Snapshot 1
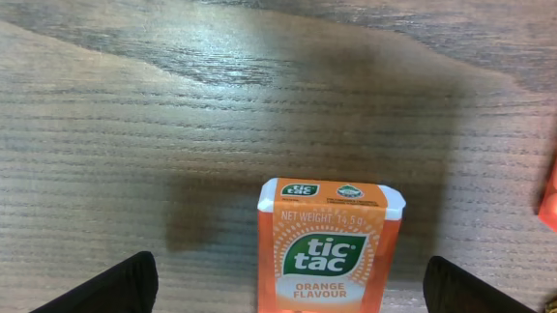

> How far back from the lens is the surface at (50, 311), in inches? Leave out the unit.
2.6
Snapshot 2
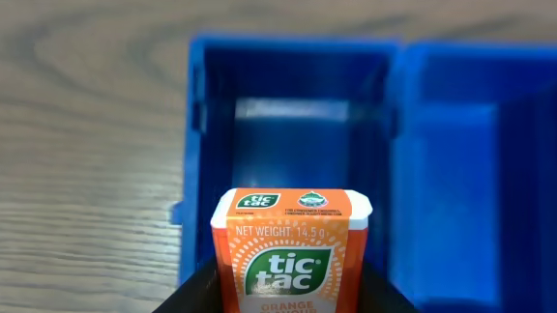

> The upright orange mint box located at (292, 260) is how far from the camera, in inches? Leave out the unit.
2.8
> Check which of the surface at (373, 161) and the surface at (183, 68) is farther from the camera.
surface at (183, 68)
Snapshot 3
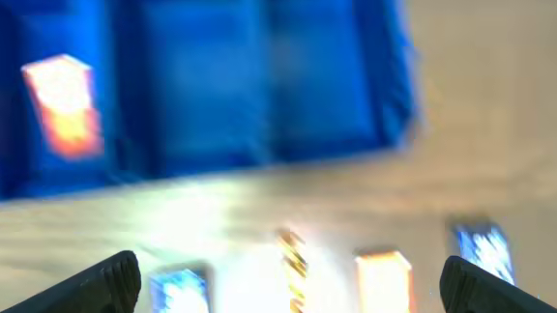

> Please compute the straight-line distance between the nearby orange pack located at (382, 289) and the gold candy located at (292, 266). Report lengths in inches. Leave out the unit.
3.1
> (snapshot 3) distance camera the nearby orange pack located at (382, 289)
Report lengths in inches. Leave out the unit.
10.5
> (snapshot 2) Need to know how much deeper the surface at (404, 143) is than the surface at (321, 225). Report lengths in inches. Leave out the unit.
2.6
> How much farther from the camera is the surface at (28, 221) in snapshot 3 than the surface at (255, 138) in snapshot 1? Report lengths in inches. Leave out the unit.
7.1
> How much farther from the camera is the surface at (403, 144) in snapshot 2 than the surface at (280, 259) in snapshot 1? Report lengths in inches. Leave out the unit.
1.7
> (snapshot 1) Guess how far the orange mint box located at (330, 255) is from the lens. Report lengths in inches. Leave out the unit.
3.5
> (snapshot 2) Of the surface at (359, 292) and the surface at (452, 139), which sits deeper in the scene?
surface at (452, 139)
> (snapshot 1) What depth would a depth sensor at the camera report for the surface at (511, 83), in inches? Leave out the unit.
3.4
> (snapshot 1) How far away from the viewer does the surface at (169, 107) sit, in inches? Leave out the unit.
3.7
